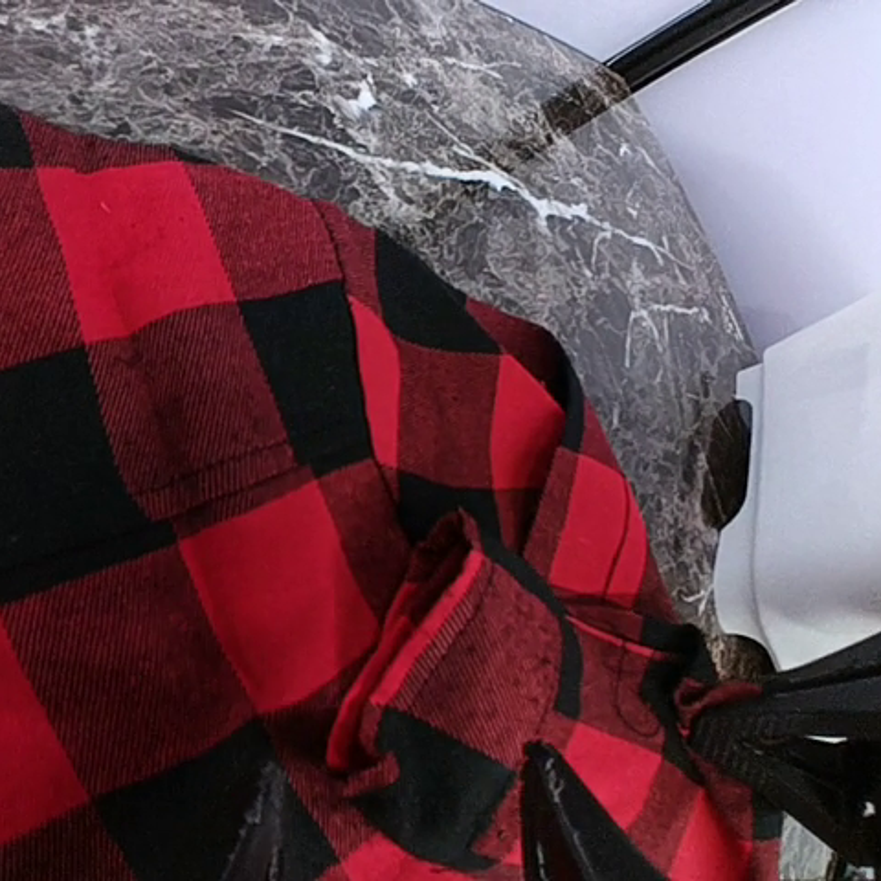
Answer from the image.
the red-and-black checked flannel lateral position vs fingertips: Left: 3.9 centimetres
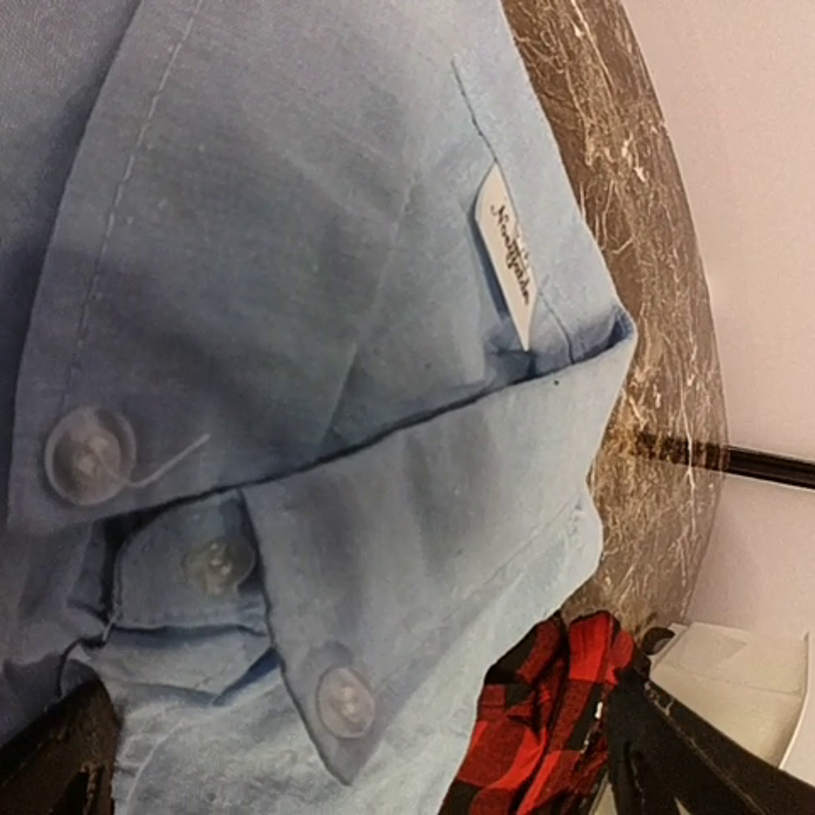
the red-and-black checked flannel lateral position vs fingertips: Right: 8.4 centimetres
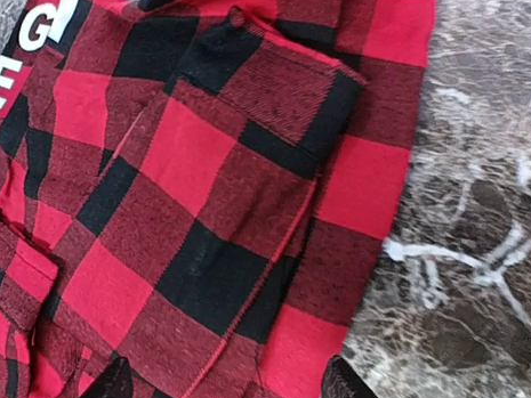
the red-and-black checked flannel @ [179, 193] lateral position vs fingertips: Left: 2.0 centimetres
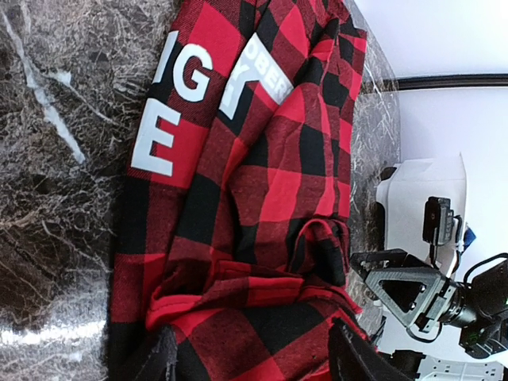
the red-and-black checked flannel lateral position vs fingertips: Left: 1.3 centimetres
